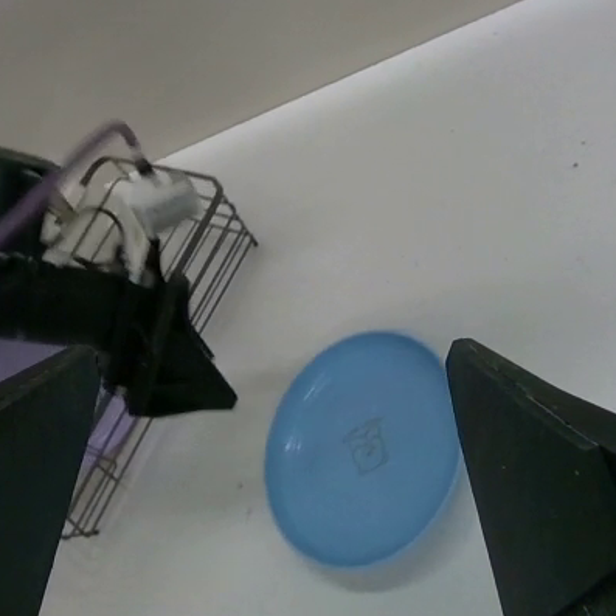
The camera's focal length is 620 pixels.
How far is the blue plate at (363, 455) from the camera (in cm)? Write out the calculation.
True span ≈ 19.0 cm
Edges: (340, 341), (380, 561)
Span in the image = sqrt((380 - 340)^2 + (561 - 341)^2) = 224 px
Distance from the camera = focal length * true span / span in the image = 620 * 19.0 / 224 = 52.6 cm
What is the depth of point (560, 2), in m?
0.65
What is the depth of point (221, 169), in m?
0.81
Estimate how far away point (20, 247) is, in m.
0.37
